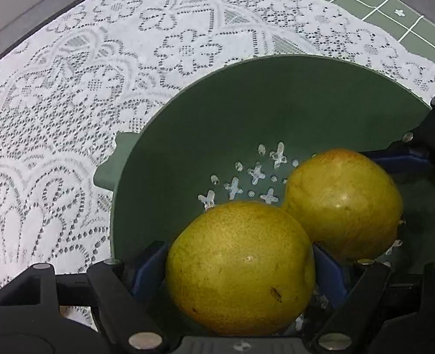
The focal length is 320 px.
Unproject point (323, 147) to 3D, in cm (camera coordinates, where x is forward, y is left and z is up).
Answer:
(22.4, -7.6, 2.1)

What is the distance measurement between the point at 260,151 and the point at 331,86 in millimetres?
72

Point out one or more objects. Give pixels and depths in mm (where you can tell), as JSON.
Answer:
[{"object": "white lace tablecloth", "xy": [66, 75]}, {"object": "dark green colander bowl", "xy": [283, 89], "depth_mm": 193}, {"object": "large yellow-green pear", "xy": [240, 271], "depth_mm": 114}]

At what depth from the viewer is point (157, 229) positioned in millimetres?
171

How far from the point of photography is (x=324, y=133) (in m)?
0.21

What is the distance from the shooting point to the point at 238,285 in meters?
0.11

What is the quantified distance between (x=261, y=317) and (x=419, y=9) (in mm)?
1359

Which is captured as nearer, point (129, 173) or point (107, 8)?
point (129, 173)

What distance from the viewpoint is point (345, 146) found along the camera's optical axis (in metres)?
0.21

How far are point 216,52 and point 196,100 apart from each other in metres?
0.14

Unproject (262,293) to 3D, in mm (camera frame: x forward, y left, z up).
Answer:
(112, -16, -43)

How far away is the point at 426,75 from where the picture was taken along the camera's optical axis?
27.7 cm

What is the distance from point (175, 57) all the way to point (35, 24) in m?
1.16

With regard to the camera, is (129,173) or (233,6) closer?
(129,173)

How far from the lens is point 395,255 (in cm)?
18.7

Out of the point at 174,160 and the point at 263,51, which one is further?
the point at 263,51

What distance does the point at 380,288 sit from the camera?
8.1cm

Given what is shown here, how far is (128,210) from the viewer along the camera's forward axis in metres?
0.15
